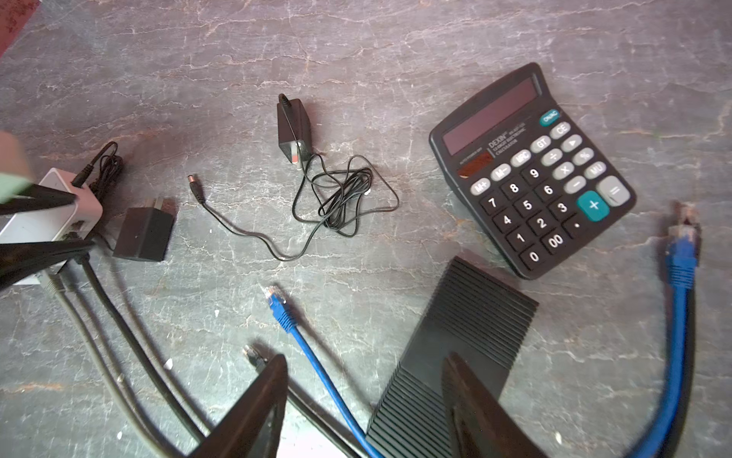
the black ribbed block at (467, 328) lateral position vs fingertips (m) = 0.080 to the right
tool tip to the black ribbed block at (467, 328) along axis (m) = 0.074
